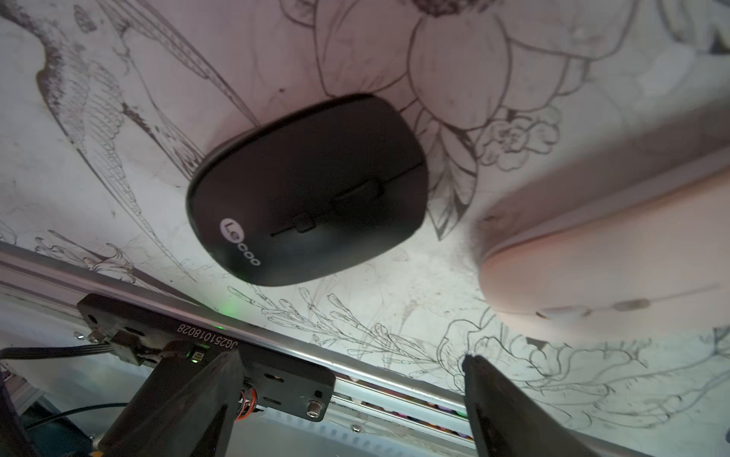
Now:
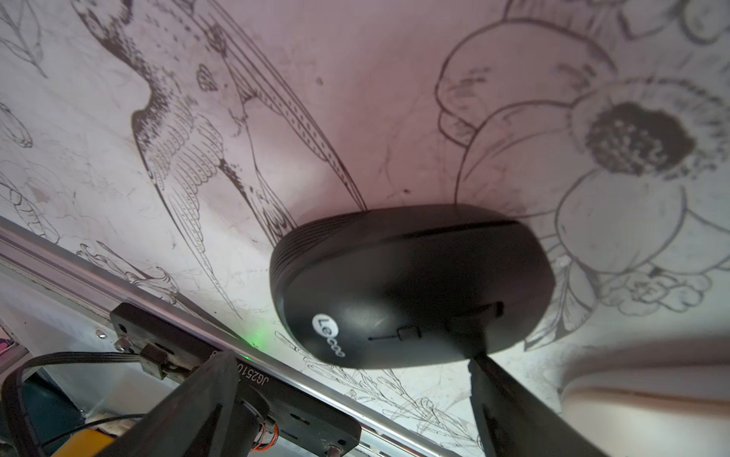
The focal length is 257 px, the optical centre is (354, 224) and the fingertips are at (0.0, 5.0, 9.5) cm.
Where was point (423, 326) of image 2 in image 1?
[313, 211]
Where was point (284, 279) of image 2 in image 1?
[188, 196]
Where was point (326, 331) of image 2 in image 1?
[234, 237]
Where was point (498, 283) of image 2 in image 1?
[369, 158]
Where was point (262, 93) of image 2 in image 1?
[133, 20]
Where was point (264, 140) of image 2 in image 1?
[150, 71]
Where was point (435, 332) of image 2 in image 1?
[327, 216]
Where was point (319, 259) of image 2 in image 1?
[210, 166]
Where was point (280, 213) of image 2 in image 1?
[188, 148]
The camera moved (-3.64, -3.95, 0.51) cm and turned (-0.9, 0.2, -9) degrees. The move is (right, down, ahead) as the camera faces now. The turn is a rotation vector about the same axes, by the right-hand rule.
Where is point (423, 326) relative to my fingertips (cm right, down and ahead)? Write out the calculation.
Match in image 1: (313, 211)
Lens distortion: small
Without the rotation = (313, 211) rotated by (0.9, -0.2, 9) degrees = (315, 201)
Disparity in y = 201 − 326 = -125 px
Pixels from centre = 201 − 224 = -23 px
Depth = (focal length × move down − pixels from centre × move ahead) ÷ disparity = (257 × (-3.95) − (-23) × 0.51) ÷ (-125) = (-1015.15 − (-11.73)) ÷ (-125) = -1003.42 ÷ (-125) = 8.0 cm
Right of the camera ≈ 2.2 cm
Down from the camera ≈ 3.0 cm
Offset = (right, down, depth) − fingertips = (2.2, 3.0, 8.0) − (0.0, 5.0, 9.5) = (2.2, -2.0, -1.5) cm
Between the fingers? no
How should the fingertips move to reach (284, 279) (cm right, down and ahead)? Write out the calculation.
Match in image 1: (188, 196)
Lens distortion: small
Without the rotation = (188, 196) rotated by (0.9, -0.2, 9) degrees = (193, 166)
Disparity in y = 166 − 279 = -113 px
Pixels from centre = 166 − 224 = -58 px
Depth = (focal length × move down − pixels from centre × move ahead) ÷ disparity = (257 × (-3.95) − (-58) × 0.51) ÷ (-113) = (-1015.15 − (-29.58)) ÷ (-113) = -985.57 ÷ (-113) = 8.7 cm
Right of the camera = (x − centre x) × depth ÷ focal length = (284 − 354) × 8.7 ÷ 257 = -2.4 cm
Down from the camera = (y − centre y) × depth ÷ focal length = (279 − 224) × 8.7 ÷ 257 = 1.9 cm
Offset = (right, down, depth) − fingertips = (-2.4, 1.9, 8.7) − (0.0, 5.0, 9.5) = (-2.4, -3.1, -0.8) cm
Between the fingers? no
